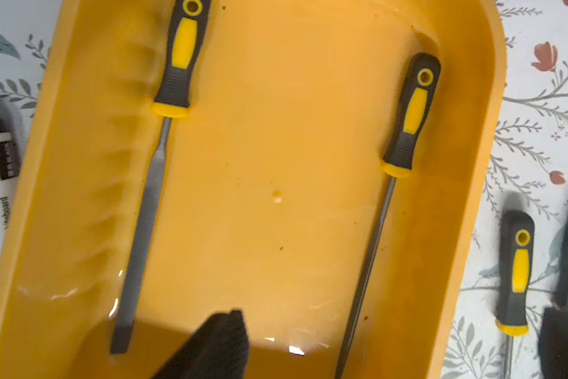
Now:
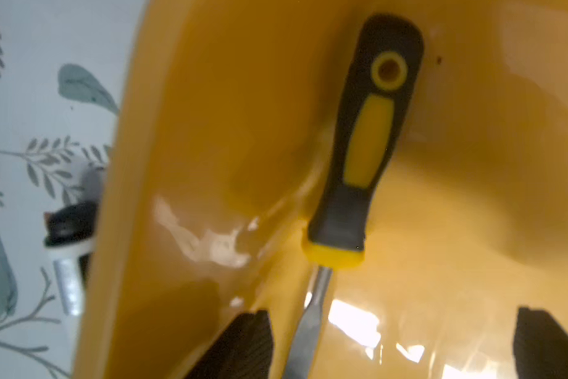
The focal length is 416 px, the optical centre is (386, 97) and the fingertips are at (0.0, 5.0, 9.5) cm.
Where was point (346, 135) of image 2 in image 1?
[172, 41]
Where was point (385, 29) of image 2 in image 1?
out of view
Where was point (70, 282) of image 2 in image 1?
out of view
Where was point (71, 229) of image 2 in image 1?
out of view
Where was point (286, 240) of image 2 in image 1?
[140, 112]
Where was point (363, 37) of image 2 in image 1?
out of view
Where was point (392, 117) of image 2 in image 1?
[196, 30]
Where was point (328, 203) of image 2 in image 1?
[165, 78]
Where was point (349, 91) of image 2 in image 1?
[172, 19]
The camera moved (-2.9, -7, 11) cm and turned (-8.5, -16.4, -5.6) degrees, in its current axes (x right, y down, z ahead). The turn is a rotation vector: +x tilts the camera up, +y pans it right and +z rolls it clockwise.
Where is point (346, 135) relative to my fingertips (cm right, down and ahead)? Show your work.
Same point in image 1: (172, 41)
Lens distortion: small
With the camera's turn undone = (172, 41) rotated by (8.5, 16.4, 5.6) degrees = (311, -29)
Disparity in y = -29 − 135 = -164 px
Pixels from centre = -29 − 97 = -126 px
Depth = (focal length × move down − pixels from centre × move ahead) ÷ disparity = (416 × (-7) − (-126) × 11) ÷ (-164) = (-2912 − (-1386)) ÷ (-164) = -1526 ÷ (-164) = 9.3 cm
Right of the camera = (x − centre x) × depth ÷ focal length = (346 − 386) × 9.3 ÷ 416 = -0.9 cm
Down from the camera = (y − centre y) × depth ÷ focal length = (135 − 97) × 9.3 ÷ 416 = 0.8 cm
Offset = (right, down, depth) − fingertips = (-0.9, 0.8, 9.3) − (0.0, 5.0, 9.5) = (-0.9, -4.2, -0.2) cm
Between the fingers? no
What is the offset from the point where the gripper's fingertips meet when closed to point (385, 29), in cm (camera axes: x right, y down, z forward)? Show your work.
Same point in image 1: out of view, so can't triangulate
Estimated depth ≈ 9.6 cm
Right of the camera = (x − centre x) × depth ÷ focal length = (385 − 386) × 9.6 ÷ 416 = 0.0 cm
Down from the camera = (y − centre y) × depth ÷ focal length = (29 − 97) × 9.6 ÷ 416 = -1.6 cm
Offset = (right, down, depth) − fingertips = (0.0, -1.6, 9.6) − (0.0, 5.0, 9.5) = (0.0, -6.6, 0.1) cm
Between the fingers? no
